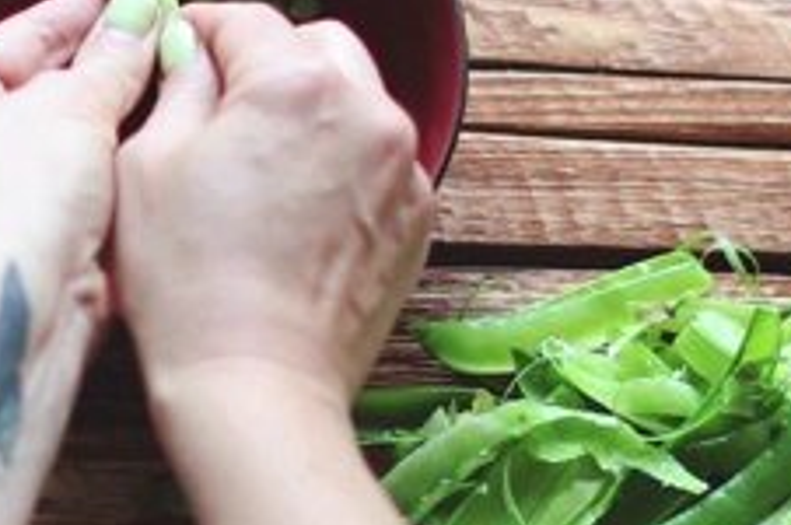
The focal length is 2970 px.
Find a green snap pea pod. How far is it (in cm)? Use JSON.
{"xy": [568, 316], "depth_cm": 86.5}
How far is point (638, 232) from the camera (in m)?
0.893
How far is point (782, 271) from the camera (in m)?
0.892
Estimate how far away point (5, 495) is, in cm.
76.1
